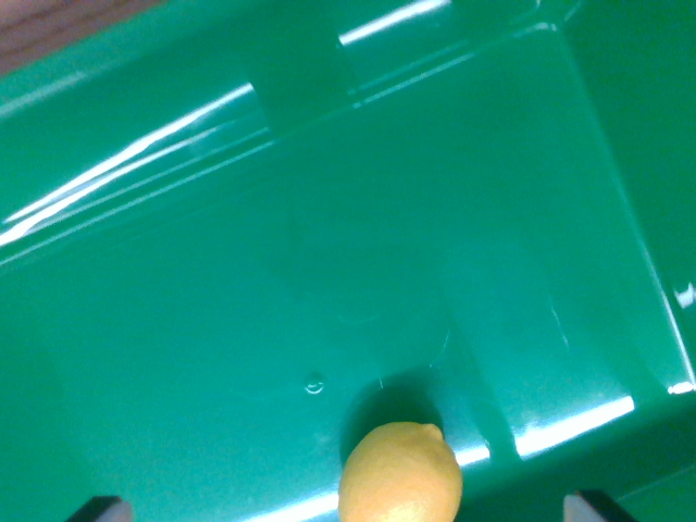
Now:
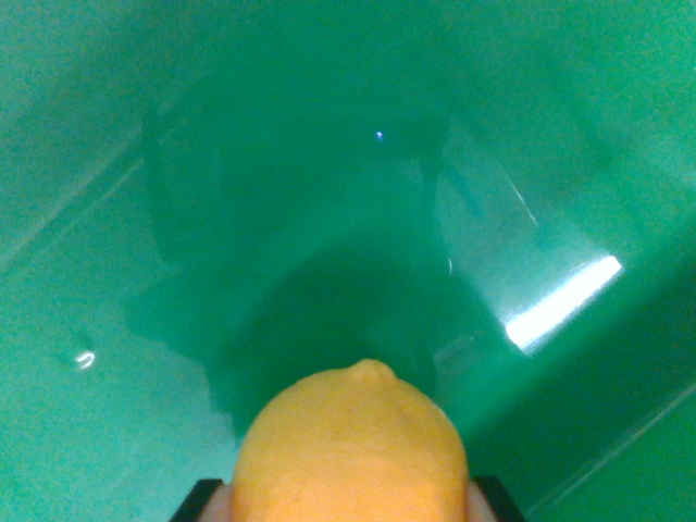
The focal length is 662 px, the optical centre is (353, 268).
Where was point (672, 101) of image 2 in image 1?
[641, 343]
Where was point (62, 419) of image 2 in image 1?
[294, 414]
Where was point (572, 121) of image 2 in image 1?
[587, 339]
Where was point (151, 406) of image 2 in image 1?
[337, 420]
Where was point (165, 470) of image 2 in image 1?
[333, 455]
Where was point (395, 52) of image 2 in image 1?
[507, 284]
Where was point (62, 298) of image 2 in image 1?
[315, 356]
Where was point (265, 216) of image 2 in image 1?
[422, 343]
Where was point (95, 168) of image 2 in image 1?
[351, 300]
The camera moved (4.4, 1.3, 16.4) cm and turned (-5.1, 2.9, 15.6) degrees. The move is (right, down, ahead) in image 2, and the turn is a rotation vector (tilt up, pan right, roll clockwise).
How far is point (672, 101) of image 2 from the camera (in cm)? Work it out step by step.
In image 1: (641, 343)
Lens distortion: small
Corrected for the turn = (641, 343) rotated by (5.1, -2.9, -15.6) degrees = (603, 210)
Shift in y = 210 - 101 = 109 px
Pixels from centre = 210 - 268 = -58 px
Depth = (focal length × move down - pixels from centre × move ahead) / shift = (662 × 1.3 - (-58) × 16.4) / 109 = (860.6 - (-951.2)) / 109 = 1811.8 / 109 = 16.6 cm
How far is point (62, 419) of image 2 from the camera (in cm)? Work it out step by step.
In image 1: (294, 414)
Lens distortion: small
Corrected for the turn = (294, 414) rotated by (5.1, -2.9, -15.6) degrees = (295, 369)
Shift in x = 295 - 62 = 233 px
Pixels from centre = 295 - 353 = -58 px
Depth = (focal length × move right - pixels from centre × move ahead) / shift = (662 × 4.4 - (-58) × 16.4) / 233 = (2912.8 - (-951.2)) / 233 = 3864 / 233 = 16.6 cm
